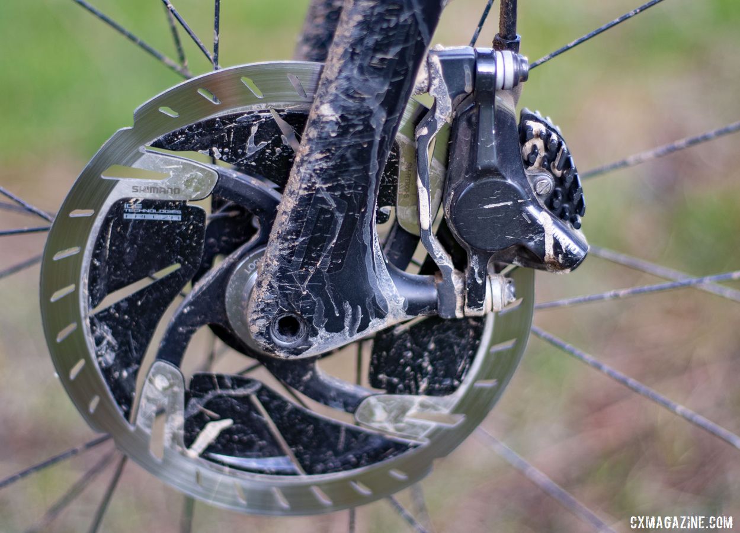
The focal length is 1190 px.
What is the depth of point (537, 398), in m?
0.61
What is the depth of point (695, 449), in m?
0.58
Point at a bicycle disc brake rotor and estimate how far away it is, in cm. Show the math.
Pixel: (178, 258)
Edges: (92, 161), (407, 483)
Apparent size = √((407 - 92)² + (483 - 161)²) = 450 px
True size ≈ 15.4 cm
Depth = focal length × true size / apparent size = 1190 × 15.4 / 450 = 40.7 cm
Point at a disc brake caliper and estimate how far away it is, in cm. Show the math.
Pixel: (496, 179)
Edges: (472, 48), (508, 296)
Apparent size = √((508 - 472)² + (296 - 48)²) = 251 px
True size ≈ 7.9 cm
Depth = focal length × true size / apparent size = 1190 × 7.9 / 251 = 37.5 cm
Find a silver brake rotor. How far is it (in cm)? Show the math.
Pixel: (170, 384)
Edges: (85, 169), (418, 479)
Apparent size = √((418 - 85)² + (479 - 169)²) = 455 px
True size ≈ 15.6 cm
Depth = focal length × true size / apparent size = 1190 × 15.6 / 455 = 40.8 cm
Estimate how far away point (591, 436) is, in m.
0.59
